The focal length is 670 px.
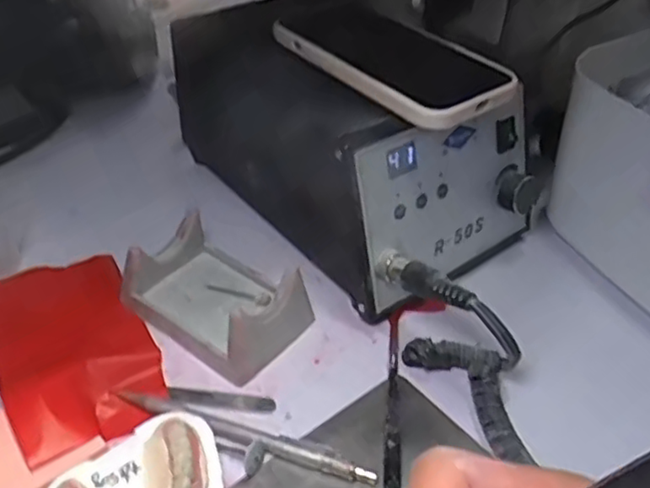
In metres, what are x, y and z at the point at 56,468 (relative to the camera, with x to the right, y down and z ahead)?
(-0.124, 0.104, 0.311)

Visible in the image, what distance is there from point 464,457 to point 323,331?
8.42 inches

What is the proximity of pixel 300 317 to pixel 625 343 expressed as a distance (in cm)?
19.5

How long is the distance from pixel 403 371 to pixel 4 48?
39.4cm

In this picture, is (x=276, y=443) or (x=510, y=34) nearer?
(x=276, y=443)

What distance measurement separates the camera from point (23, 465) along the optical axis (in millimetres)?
311

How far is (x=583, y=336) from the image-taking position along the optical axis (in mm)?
410

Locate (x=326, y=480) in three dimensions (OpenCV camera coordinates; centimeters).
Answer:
(0.1, 11.2, 31.8)

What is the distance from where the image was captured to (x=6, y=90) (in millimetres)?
523

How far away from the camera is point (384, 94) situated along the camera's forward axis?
360 mm

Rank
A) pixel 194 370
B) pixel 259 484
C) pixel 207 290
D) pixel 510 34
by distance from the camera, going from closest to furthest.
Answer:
pixel 259 484, pixel 194 370, pixel 207 290, pixel 510 34

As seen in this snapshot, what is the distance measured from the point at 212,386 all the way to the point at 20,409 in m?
0.094

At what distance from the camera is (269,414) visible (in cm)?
34.5

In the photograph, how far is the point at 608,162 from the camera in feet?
1.290

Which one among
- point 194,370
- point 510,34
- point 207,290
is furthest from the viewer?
point 510,34

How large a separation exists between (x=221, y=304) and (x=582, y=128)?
0.794 ft

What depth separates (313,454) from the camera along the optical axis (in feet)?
1.053

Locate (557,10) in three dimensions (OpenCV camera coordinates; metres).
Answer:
(0.215, -0.216, 0.617)

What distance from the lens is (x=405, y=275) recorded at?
35.5 cm

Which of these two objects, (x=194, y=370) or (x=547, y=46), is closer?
(x=194, y=370)

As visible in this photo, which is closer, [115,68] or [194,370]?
[194,370]

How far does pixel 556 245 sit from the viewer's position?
17.53 inches

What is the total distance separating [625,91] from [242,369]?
0.427 meters
